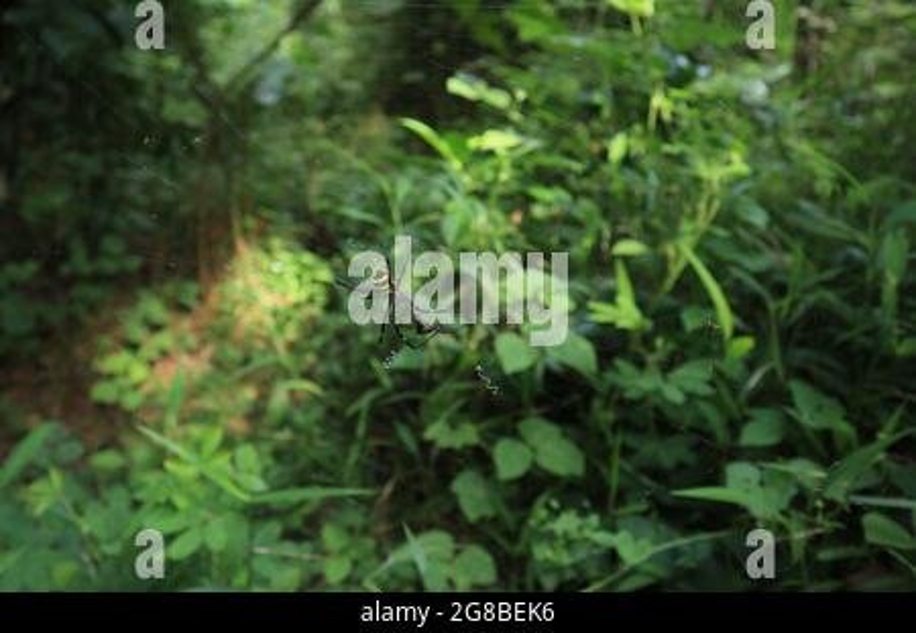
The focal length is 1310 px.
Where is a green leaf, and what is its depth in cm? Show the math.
Position in the image: (308, 495)
Opposite edges: (251, 499), (373, 491)
Span in pixels = sqrt((373 - 251)**2 + (499 - 491)**2) = 122 px
True span ~ 11.0 cm
Depth = focal length * true span / span in pixels = 1310 * 11.0 / 122 = 118.1 cm
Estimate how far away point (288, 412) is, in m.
1.333
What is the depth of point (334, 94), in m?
1.360
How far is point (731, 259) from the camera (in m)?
1.275
